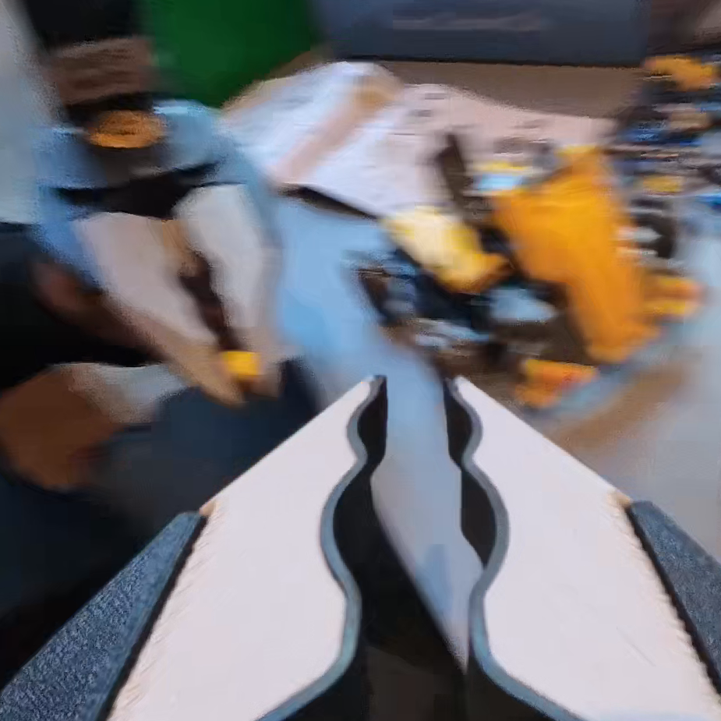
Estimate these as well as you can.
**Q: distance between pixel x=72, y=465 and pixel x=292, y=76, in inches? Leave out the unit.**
33.0

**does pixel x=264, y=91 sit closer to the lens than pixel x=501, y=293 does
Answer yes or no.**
no

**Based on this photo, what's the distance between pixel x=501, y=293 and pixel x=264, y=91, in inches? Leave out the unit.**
17.6

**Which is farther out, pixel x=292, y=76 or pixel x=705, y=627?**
pixel x=292, y=76

